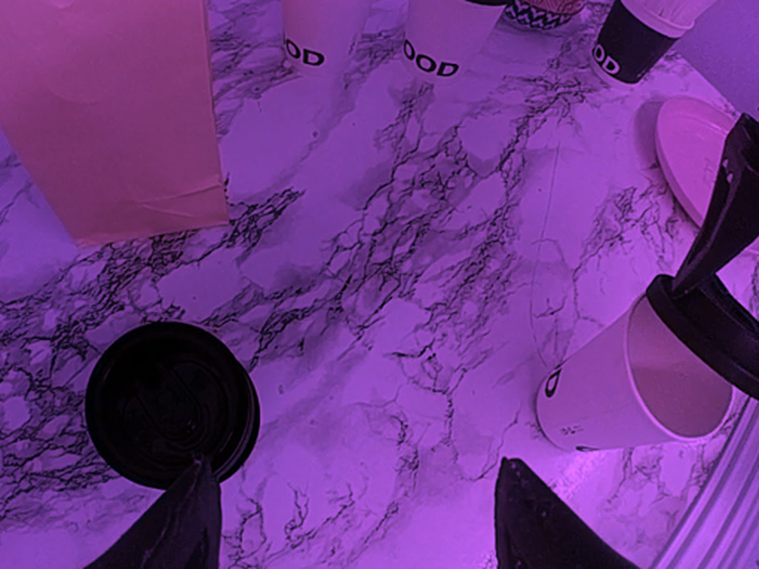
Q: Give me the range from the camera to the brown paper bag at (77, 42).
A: 0.175 m
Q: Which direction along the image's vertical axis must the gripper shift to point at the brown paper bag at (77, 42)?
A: up
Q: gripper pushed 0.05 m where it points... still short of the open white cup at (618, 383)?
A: yep
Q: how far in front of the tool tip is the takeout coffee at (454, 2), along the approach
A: 0.322 m
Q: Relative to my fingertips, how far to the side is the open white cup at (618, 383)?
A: 0.132 m right
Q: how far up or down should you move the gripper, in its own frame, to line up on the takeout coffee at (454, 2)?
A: 0.097 m up
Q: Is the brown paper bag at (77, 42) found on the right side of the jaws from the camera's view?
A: nope
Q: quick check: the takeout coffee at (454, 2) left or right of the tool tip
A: right
